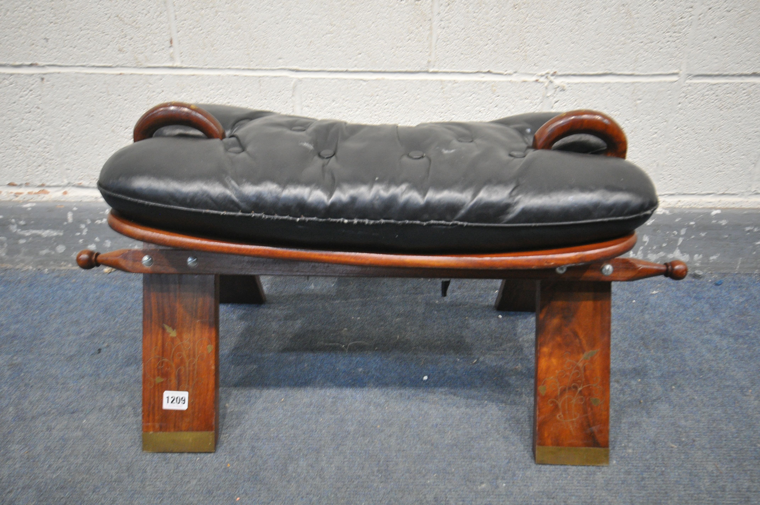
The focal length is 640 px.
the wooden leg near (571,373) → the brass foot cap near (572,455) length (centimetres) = 8.6
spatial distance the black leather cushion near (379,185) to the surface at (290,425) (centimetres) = 29.9
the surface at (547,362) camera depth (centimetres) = 66.6
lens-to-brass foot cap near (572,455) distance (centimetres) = 66.8
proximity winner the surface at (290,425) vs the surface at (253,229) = surface at (253,229)
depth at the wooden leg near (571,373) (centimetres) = 66.6
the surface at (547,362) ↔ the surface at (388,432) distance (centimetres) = 18.8
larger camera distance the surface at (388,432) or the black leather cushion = surface at (388,432)
